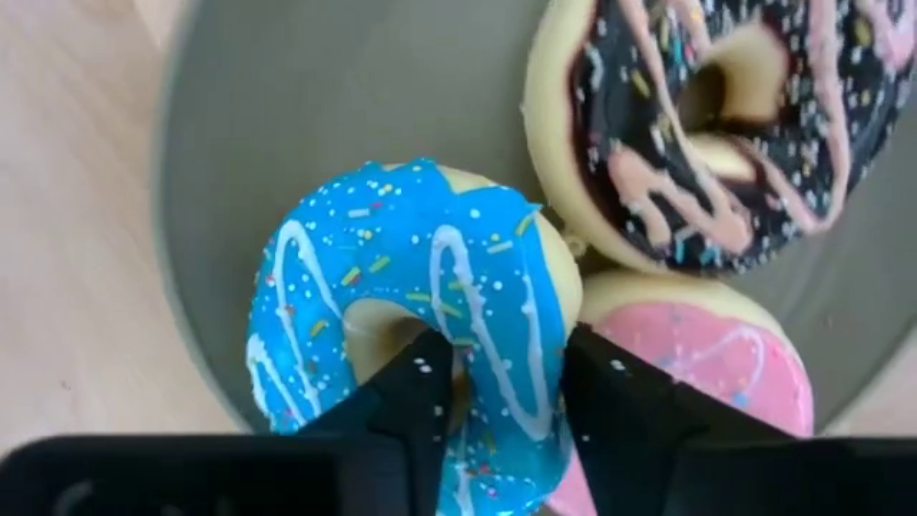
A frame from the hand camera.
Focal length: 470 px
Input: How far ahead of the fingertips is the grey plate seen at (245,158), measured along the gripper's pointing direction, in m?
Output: 0.027m
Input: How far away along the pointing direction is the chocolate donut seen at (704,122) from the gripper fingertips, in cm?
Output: 2.7cm
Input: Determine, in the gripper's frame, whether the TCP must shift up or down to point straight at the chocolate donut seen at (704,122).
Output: up
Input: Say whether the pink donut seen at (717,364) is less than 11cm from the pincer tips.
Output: yes
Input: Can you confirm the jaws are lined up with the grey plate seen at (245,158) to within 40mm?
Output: no
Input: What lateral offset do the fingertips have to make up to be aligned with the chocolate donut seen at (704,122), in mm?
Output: 52mm right
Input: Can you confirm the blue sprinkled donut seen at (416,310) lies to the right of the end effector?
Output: no
